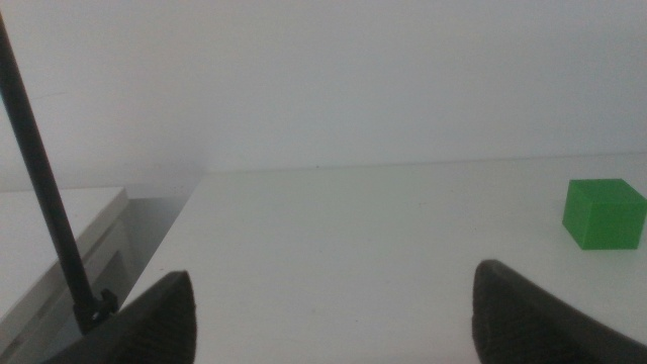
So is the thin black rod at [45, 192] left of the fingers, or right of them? left
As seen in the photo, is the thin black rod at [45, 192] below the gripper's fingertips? no
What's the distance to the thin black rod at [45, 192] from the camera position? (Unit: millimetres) 402 mm
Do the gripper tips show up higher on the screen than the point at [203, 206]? no
